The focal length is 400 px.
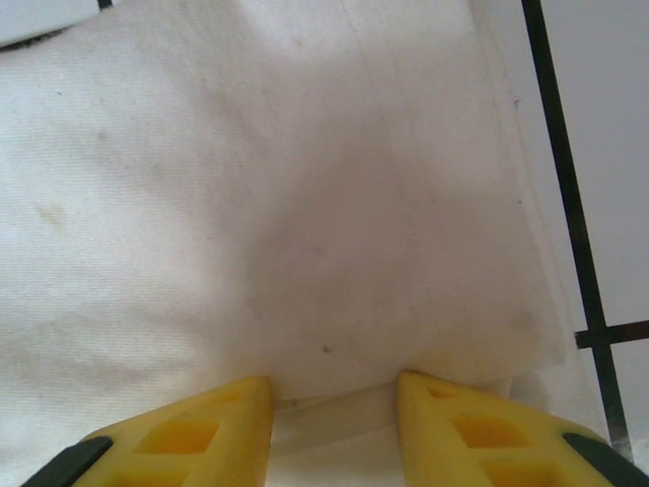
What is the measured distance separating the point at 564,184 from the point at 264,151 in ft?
0.228

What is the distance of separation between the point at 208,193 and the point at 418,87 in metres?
0.056

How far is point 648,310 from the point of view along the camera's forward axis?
0.088 meters

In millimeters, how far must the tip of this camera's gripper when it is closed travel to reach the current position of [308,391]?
7

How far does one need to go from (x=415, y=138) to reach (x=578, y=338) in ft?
0.192

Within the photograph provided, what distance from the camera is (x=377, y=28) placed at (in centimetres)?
9.3

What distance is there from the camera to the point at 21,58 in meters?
0.103

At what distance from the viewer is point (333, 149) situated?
9.5 cm

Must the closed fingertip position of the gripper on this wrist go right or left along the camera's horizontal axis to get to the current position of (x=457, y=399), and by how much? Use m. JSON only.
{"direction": "right", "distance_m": 0.023}

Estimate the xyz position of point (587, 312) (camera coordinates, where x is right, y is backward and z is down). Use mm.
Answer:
(59, -89, 15)

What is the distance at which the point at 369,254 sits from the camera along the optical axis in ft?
0.311

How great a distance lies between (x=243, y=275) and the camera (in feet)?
0.324

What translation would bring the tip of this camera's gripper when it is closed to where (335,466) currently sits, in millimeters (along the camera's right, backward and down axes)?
(1, -5, 19)

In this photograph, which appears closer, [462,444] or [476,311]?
[462,444]

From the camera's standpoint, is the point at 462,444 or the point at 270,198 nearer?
the point at 462,444

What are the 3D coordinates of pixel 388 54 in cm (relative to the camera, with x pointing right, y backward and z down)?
(1.5, -9.3, -4.5)

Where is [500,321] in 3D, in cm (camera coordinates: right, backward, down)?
(4.1, -9.2, 1.7)

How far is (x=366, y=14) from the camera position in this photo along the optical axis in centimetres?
9.3

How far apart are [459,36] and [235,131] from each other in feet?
0.186

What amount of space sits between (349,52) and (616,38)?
0.058 meters

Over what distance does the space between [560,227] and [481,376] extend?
38mm

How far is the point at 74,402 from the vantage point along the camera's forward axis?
0.105m

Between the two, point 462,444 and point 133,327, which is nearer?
point 462,444

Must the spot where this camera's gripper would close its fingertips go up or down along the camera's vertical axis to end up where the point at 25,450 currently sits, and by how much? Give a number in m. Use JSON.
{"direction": "down", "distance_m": 0.021}

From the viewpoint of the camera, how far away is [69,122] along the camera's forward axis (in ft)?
0.336
